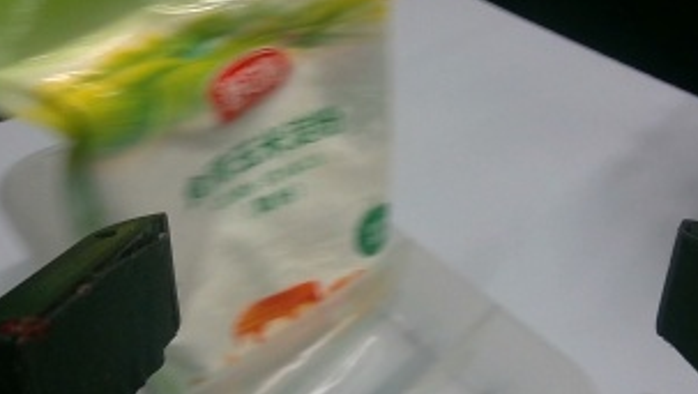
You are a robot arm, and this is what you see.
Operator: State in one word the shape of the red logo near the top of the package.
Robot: Oval
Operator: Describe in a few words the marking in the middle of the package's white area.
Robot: Blurry green printed text
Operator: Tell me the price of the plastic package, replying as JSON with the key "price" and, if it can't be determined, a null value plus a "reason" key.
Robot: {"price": null, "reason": "The photo does not show what the package costs."}
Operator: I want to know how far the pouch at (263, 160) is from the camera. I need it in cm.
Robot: That's 18.2 centimetres.
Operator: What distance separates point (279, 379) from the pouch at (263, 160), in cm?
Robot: 12.0 centimetres or so.
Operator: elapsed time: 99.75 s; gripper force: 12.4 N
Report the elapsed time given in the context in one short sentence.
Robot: The elapsed time is 99.75 s.
